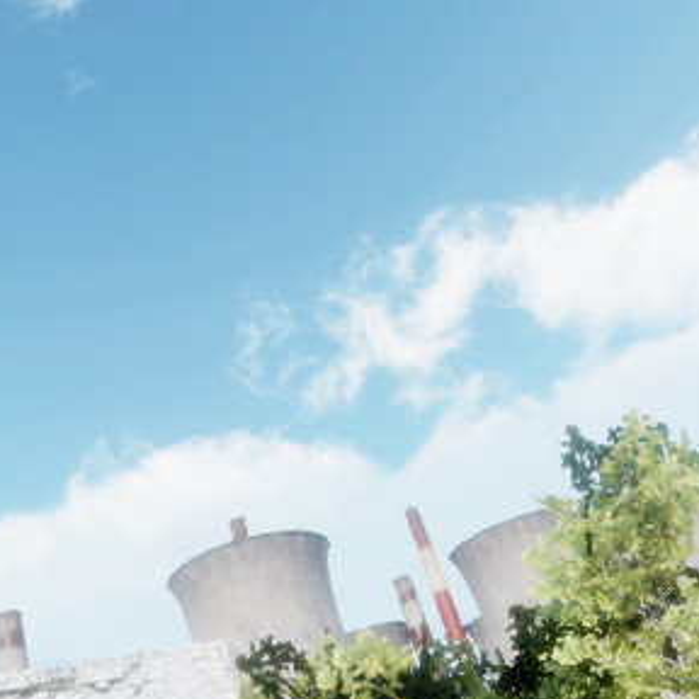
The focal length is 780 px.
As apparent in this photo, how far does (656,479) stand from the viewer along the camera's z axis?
937 cm

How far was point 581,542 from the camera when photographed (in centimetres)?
993

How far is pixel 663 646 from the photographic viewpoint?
10525mm

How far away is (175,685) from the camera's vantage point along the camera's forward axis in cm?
655

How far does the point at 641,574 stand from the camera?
8.75m

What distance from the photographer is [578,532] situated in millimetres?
10111

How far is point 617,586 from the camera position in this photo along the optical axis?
31.9 feet

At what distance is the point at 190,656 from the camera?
678cm
